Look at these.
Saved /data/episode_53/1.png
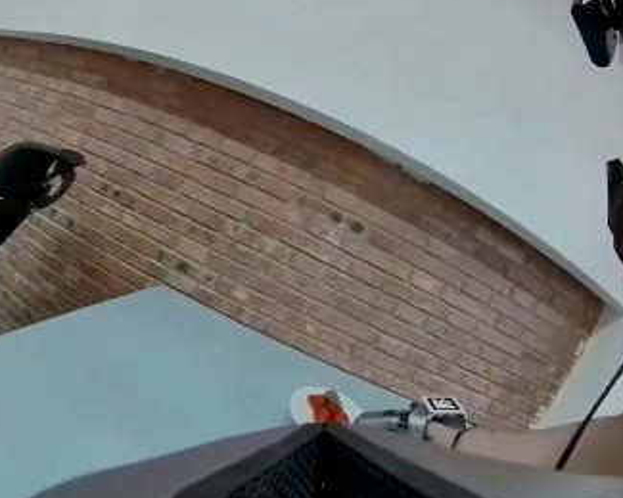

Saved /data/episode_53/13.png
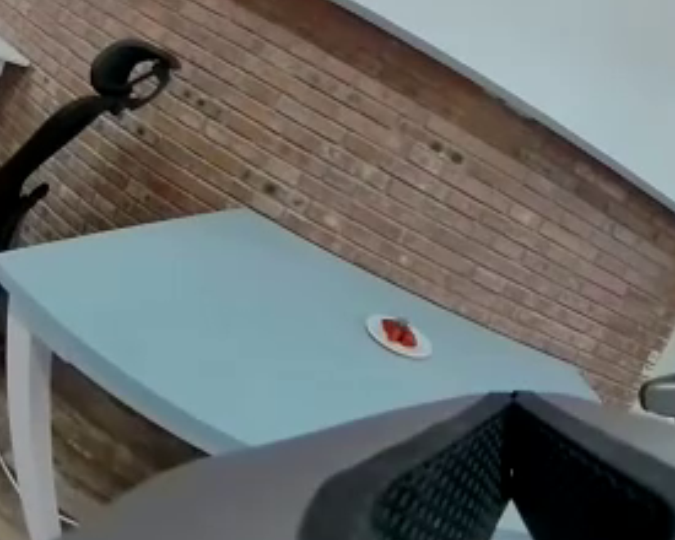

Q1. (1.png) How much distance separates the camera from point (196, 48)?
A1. The photo places point (196, 48) at a depth of 76.2cm.

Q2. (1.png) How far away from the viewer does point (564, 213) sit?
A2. Looking through the camera, point (564, 213) is about 71.9cm away.

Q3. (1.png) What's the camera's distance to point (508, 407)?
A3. The camera is separated from point (508, 407) by 86.7cm.

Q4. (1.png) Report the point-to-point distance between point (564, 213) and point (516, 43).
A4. Measured in 3D, the distance from point (564, 213) to point (516, 43) is 56.4cm.

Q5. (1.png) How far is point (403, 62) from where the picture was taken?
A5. Seen from the camera, point (403, 62) lies at a depth of 73.7cm.

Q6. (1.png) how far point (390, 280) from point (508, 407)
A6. Point (390, 280) and point (508, 407) sit about 70.8cm from each other.

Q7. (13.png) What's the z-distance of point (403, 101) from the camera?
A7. The camera is separated from point (403, 101) by 104.6cm.

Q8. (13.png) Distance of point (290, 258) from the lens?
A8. The camera is separated from point (290, 258) by 100.3cm.

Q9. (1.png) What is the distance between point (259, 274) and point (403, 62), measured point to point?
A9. Point (403, 62) lies at a distance from point (259, 274) of about 75.7cm.

